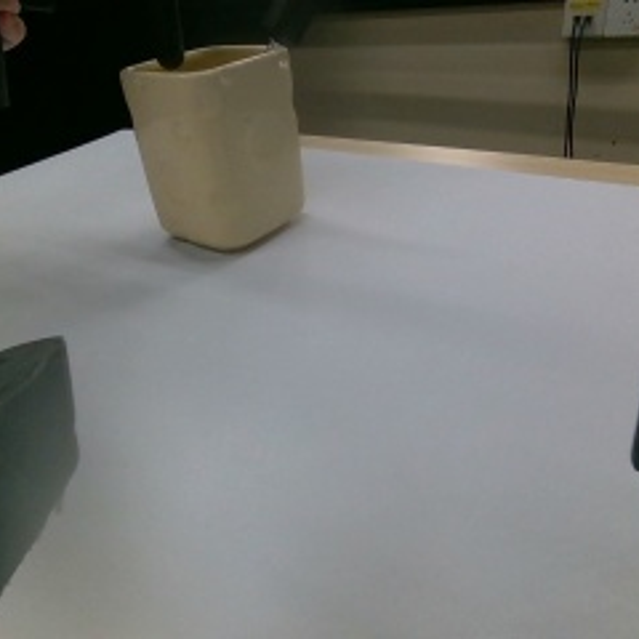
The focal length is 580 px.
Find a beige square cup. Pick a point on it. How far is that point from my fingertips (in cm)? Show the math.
Where the fingertips would meet: at (345, 352), depth ~ 11.2 cm
Beige square cup: at (211, 107), depth ~ 31.0 cm
Forward = object depth - fingertip depth = 31.0 - 11.2 = 19.8 cm
Right of the fingertips ~ -5.6 cm
Down from the fingertips ~ -12.0 cm
Distance = sqrt(forward**2 + right**2 + down**2) = sqrt(19.8**2 + (-5.6)**2 + (-12.0)**2) = 23.8 cm
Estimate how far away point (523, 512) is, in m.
0.18
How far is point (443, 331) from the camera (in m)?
0.27
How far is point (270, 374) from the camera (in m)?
0.26
